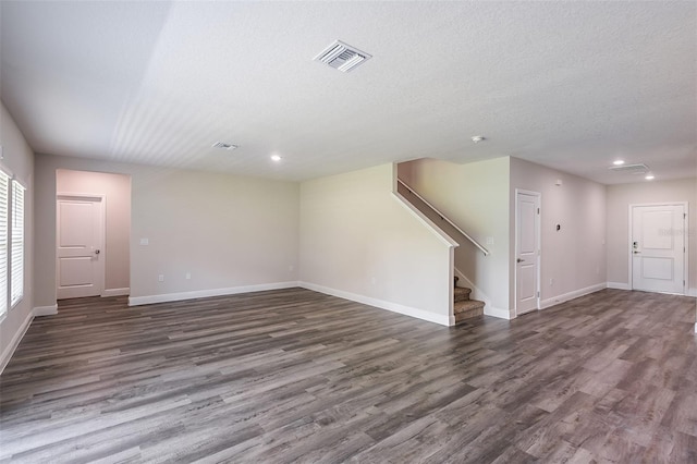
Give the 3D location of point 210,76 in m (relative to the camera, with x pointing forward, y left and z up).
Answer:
(2.64, 1.05, 1.18)

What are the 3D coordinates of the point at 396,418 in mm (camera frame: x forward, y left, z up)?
(2512, -351, -1354)

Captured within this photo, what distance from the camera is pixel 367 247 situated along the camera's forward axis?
6.54 m

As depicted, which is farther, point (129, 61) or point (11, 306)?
point (11, 306)

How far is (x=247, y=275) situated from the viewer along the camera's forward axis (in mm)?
7605

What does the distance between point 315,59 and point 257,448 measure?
2.55 m

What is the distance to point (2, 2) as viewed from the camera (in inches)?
71.4

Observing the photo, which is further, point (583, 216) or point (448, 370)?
point (583, 216)

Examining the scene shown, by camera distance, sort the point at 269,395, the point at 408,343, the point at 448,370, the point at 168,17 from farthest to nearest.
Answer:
the point at 408,343 → the point at 448,370 → the point at 269,395 → the point at 168,17

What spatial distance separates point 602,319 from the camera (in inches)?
212

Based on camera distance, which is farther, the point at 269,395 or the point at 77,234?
the point at 77,234

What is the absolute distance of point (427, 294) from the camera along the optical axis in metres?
5.42

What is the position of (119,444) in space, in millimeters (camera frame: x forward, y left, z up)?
(2180, 1442, -1339)

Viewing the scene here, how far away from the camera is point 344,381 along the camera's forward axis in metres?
3.13

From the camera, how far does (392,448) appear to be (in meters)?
2.17

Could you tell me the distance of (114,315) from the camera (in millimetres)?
5516

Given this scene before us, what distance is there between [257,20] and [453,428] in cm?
286

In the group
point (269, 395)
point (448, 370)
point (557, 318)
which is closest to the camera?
point (269, 395)

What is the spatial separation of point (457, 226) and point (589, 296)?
11.7 ft

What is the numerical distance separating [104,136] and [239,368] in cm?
344

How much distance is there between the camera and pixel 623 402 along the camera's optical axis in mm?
2781

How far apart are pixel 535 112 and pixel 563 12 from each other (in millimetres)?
1667

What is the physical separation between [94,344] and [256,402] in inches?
104
